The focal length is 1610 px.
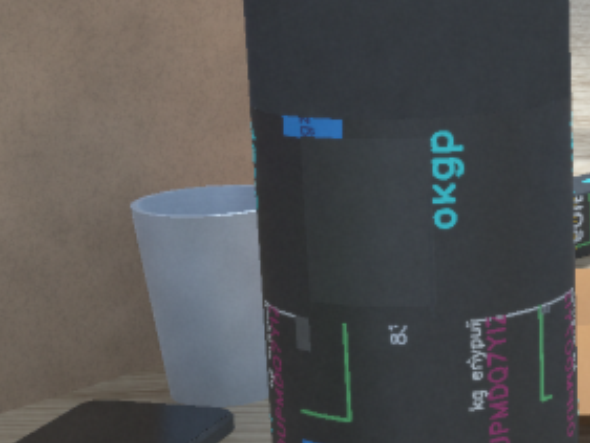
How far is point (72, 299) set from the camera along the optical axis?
0.714 meters

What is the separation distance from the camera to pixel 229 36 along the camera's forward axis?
2.487 feet

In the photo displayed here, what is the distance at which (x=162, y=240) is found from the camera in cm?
66.6

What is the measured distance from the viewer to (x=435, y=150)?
40.1cm
